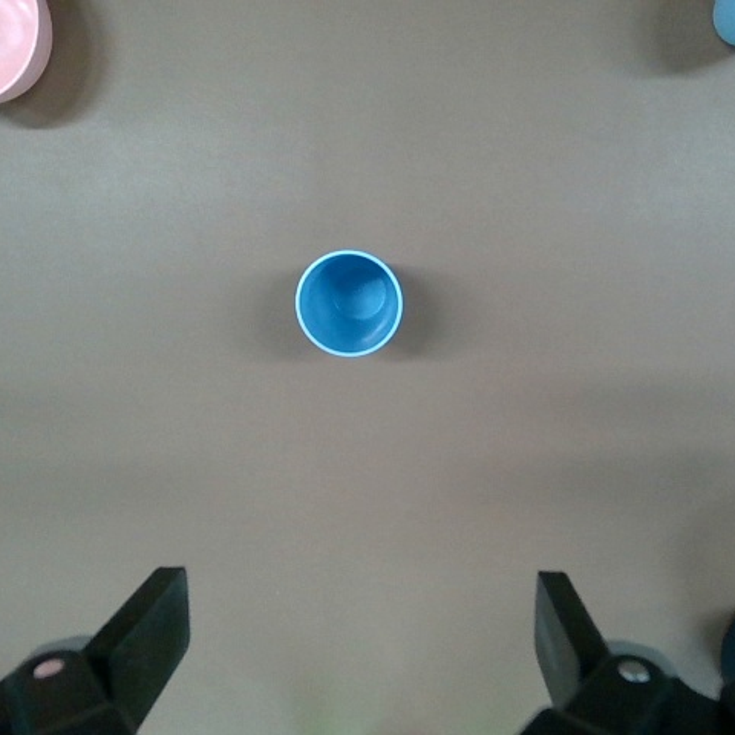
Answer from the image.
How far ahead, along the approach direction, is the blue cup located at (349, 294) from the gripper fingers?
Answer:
Estimated 38.6 centimeters.
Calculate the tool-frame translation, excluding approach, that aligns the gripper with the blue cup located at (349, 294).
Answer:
The gripper should go 3.7 centimeters left and 8.4 centimeters up.
